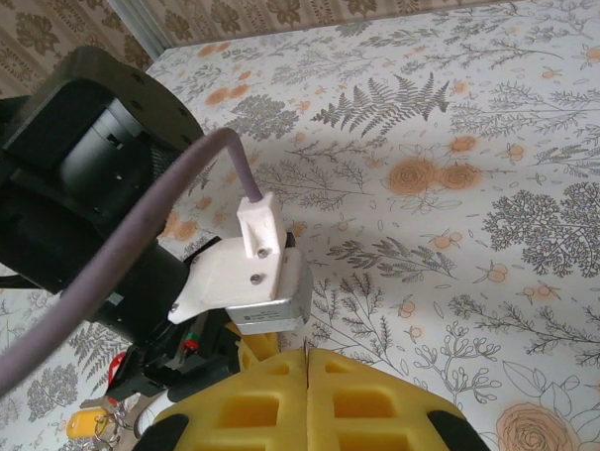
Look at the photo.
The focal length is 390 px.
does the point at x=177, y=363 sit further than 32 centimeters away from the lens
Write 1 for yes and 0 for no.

0

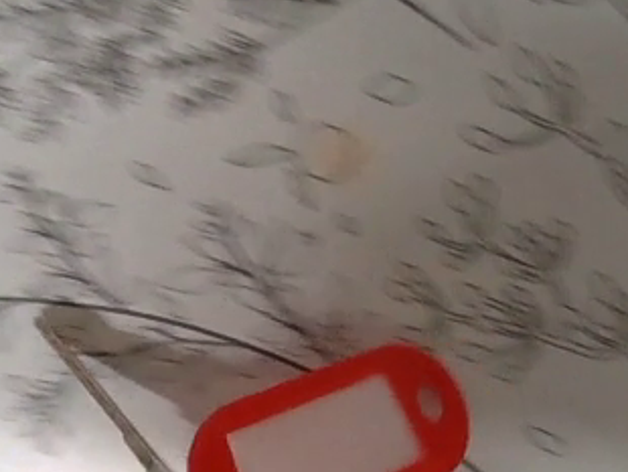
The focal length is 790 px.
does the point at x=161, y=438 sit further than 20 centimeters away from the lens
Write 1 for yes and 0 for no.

0

